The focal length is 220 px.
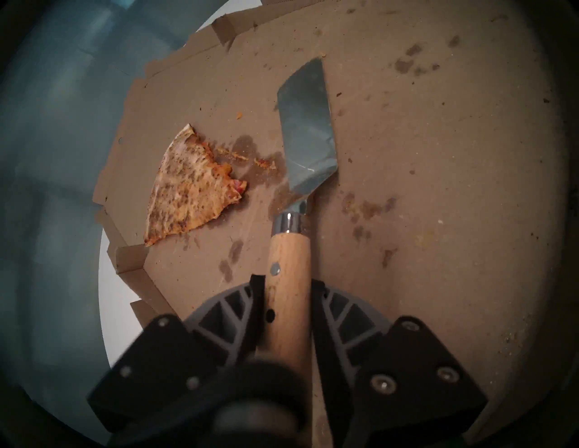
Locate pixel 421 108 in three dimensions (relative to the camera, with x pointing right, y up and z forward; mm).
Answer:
(87, 75, 131)

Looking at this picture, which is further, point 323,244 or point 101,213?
point 101,213

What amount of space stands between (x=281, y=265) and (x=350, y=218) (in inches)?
2.39

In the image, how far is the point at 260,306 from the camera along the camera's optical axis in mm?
102

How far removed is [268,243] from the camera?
18.0 centimetres

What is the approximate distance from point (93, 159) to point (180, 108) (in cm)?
47.6

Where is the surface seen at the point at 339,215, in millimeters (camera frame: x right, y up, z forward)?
(35, 5, 149)

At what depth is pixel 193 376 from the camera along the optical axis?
0.054 m

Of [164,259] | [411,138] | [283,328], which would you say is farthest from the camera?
[164,259]

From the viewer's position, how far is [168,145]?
360mm

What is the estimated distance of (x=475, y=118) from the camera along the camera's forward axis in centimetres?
10.9

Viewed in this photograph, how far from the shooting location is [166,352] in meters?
0.061

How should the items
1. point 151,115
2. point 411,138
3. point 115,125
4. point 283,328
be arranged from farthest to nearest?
point 115,125 → point 151,115 → point 411,138 → point 283,328

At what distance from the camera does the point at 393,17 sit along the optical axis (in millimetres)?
155

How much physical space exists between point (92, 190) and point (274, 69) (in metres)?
0.701

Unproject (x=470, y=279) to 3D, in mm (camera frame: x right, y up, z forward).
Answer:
(92, -29, 99)

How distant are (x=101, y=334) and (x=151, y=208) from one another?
63.7 centimetres

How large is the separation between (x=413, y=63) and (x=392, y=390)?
0.636ft

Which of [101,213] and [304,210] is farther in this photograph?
[101,213]

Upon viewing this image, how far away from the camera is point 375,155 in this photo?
0.470ft

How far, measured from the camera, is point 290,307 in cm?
10.2

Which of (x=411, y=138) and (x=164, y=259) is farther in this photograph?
(x=164, y=259)

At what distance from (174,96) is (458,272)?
0.516 m
